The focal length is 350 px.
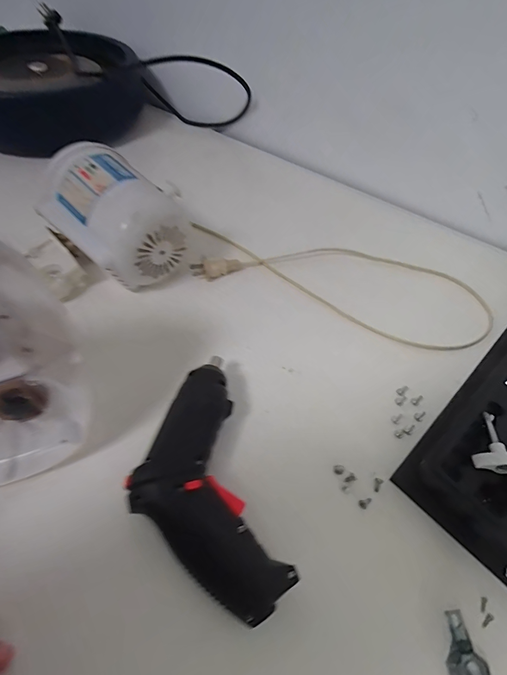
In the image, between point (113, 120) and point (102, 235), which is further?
point (113, 120)

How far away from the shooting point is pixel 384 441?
0.976 feet

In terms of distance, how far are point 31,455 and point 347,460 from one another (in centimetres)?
24.8

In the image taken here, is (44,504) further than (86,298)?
No

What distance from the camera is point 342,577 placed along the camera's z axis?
24.9cm

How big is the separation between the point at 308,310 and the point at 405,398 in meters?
0.131

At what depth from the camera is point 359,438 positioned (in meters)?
0.299

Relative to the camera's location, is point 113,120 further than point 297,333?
Yes

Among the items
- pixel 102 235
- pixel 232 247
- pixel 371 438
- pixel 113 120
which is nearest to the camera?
pixel 371 438

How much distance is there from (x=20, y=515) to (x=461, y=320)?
1.433 ft

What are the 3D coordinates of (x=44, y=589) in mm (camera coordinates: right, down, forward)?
(-142, 172, 238)

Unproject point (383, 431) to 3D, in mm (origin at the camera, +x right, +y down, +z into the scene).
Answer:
(113, 82, 303)

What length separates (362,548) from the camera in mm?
253

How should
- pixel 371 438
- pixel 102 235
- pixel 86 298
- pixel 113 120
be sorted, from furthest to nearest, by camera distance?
pixel 113 120
pixel 86 298
pixel 102 235
pixel 371 438

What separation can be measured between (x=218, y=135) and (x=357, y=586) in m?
0.653

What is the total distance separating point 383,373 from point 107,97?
59.5cm

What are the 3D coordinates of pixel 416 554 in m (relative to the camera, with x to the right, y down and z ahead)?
(0.117, 0.156, 0.250)

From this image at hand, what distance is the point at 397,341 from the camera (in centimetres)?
36.4

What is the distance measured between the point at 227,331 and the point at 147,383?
0.096 m

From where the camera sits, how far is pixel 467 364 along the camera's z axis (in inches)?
13.61

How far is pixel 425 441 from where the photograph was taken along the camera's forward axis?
293 millimetres

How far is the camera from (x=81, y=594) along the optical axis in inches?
9.59

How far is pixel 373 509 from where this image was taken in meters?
0.264
